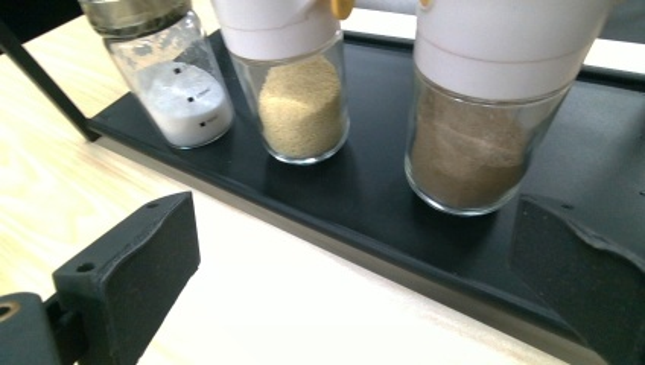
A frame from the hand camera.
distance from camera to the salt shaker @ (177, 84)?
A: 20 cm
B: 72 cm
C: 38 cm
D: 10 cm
A: 20 cm
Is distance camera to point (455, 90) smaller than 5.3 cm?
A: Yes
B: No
B: No
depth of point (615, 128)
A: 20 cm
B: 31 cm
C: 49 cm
A: 20 cm
